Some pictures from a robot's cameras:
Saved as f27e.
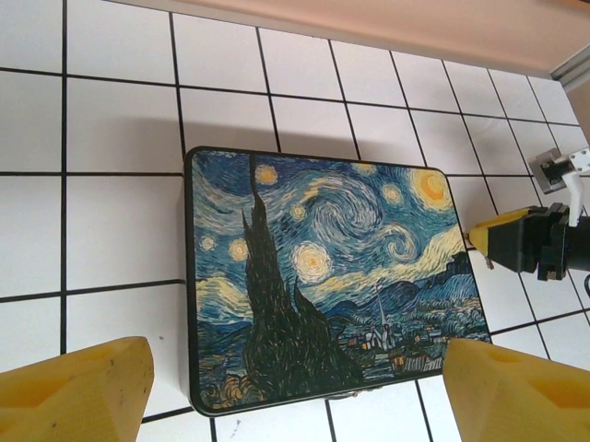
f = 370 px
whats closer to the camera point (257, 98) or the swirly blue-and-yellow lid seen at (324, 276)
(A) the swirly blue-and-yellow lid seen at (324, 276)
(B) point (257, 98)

A

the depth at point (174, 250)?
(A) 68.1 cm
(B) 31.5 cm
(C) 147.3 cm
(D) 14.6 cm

B

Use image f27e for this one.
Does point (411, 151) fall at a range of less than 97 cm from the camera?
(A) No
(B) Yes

B

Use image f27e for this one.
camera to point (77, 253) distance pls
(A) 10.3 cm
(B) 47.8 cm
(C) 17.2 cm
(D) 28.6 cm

D

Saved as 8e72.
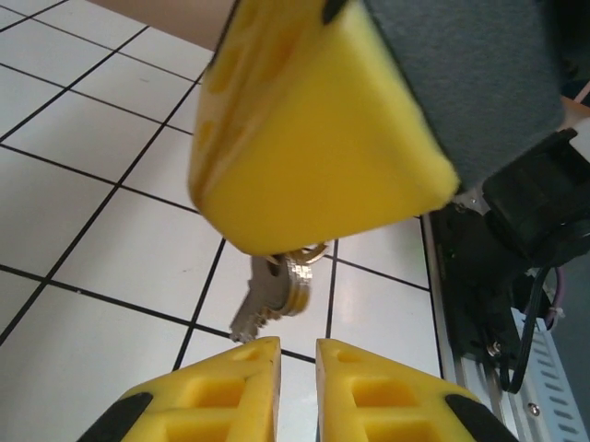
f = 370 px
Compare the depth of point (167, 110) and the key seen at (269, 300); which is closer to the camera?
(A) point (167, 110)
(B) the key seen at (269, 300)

B

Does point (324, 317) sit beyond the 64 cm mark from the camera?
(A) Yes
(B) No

B

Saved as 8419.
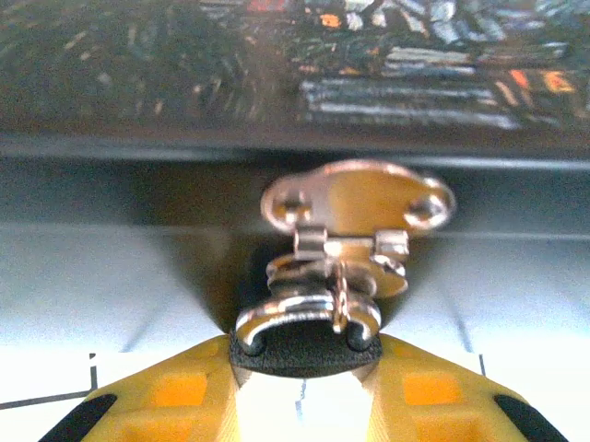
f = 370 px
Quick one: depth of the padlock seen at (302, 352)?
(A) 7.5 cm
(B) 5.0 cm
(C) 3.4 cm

A

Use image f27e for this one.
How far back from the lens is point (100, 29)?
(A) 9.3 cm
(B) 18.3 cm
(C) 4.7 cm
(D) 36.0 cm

D

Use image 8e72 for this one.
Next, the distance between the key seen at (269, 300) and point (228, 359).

1.6 cm

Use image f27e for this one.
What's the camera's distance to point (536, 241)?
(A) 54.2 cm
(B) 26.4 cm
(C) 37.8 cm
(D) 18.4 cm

C

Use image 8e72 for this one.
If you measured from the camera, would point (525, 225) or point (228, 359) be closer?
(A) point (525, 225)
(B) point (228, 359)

B

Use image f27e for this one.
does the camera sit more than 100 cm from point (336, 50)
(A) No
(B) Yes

A

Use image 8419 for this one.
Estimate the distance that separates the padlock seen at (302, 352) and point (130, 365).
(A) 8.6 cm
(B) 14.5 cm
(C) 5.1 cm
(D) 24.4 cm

B

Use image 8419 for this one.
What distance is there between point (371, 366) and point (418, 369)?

0.9 cm

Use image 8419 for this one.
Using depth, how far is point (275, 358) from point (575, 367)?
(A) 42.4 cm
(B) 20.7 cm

B

